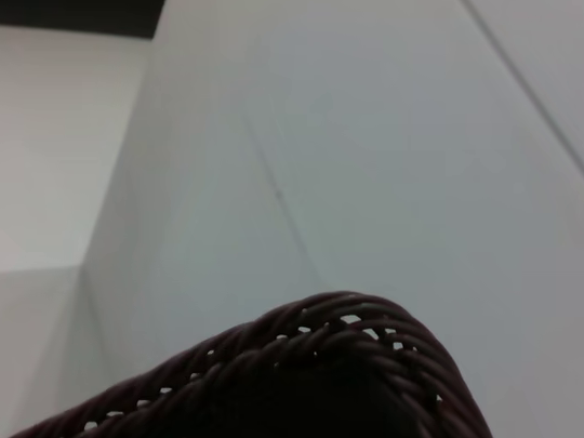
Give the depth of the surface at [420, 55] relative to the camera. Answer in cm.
65.0 cm
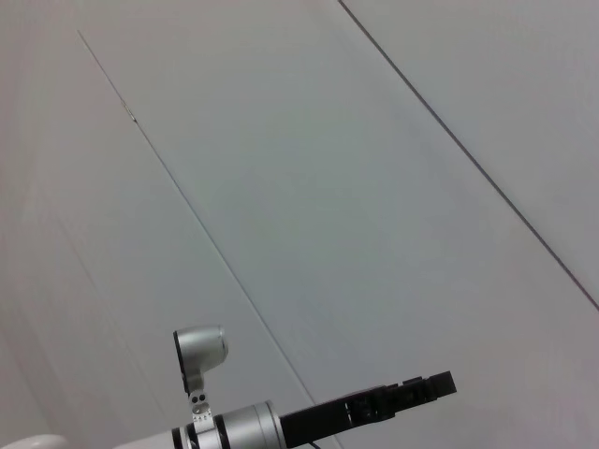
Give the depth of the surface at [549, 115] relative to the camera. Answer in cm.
47.5 cm
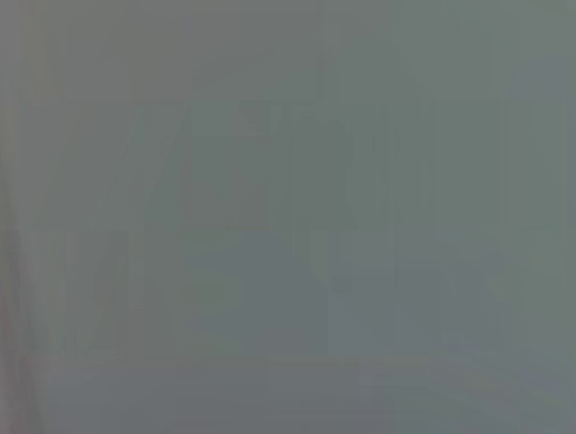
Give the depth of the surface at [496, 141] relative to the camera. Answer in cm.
22.5 cm
